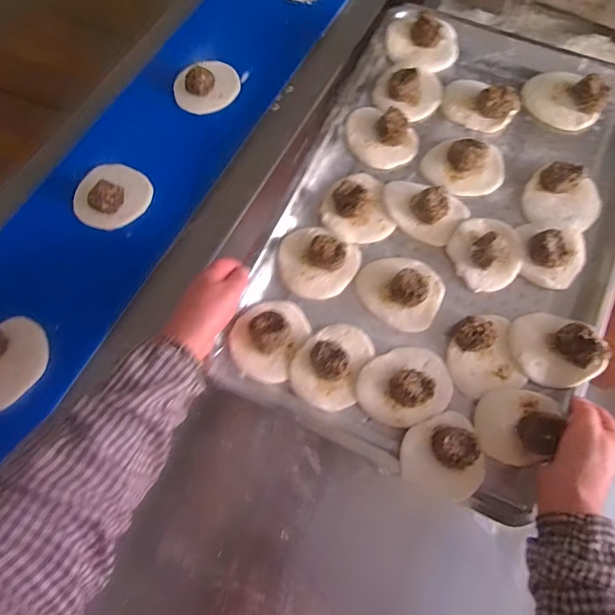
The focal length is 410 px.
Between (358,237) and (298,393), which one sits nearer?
(298,393)

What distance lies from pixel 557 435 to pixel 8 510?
0.455 metres

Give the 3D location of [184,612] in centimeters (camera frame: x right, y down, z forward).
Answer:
(-12.9, 32.0, 43.0)

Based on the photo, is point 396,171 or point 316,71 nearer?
point 396,171

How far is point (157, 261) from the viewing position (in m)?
0.508

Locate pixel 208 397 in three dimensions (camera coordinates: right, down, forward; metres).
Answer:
(-0.120, 0.109, 0.495)

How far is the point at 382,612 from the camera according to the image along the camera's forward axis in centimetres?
42.9

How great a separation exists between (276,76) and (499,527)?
667mm

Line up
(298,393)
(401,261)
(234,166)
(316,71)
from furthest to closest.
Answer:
1. (316,71)
2. (234,166)
3. (401,261)
4. (298,393)

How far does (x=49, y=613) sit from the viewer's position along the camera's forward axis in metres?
0.251

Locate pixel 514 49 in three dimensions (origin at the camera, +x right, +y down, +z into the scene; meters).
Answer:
(0.290, -0.361, 0.559)

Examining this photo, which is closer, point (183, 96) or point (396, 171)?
point (396, 171)

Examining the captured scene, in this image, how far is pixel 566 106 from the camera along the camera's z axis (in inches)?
20.78

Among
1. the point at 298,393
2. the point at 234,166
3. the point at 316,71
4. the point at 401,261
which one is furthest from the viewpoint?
the point at 316,71

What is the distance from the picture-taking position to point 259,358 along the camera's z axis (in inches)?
16.85

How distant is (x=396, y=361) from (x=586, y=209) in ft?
0.996

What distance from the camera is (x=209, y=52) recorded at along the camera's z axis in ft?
2.023

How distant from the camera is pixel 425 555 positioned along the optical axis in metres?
0.444

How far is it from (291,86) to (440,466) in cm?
55.9

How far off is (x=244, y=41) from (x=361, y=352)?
52.6 cm

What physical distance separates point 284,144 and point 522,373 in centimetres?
43.3

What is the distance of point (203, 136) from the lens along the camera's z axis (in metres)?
0.581

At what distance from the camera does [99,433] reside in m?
0.296
